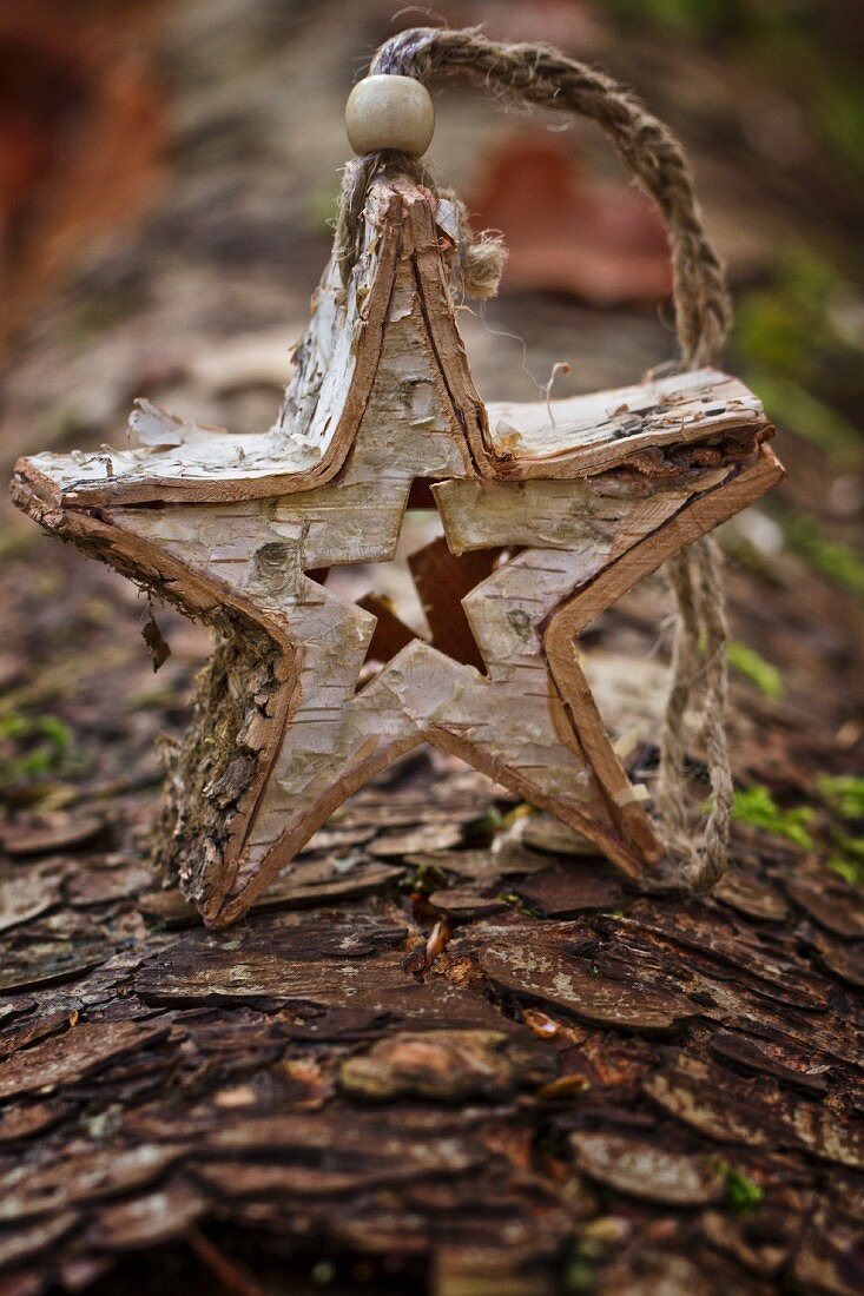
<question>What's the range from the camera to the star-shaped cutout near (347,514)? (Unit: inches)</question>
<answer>8.1 inches from the camera.</answer>
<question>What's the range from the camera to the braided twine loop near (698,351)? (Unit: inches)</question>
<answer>9.5 inches from the camera.</answer>
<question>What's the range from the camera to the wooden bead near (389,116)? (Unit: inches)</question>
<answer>7.8 inches from the camera.</answer>
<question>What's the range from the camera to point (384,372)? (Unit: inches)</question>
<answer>8.0 inches from the camera.</answer>
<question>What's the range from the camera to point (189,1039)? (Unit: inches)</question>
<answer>7.5 inches from the camera.</answer>
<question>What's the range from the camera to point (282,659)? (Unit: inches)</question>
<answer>8.1 inches from the camera.</answer>
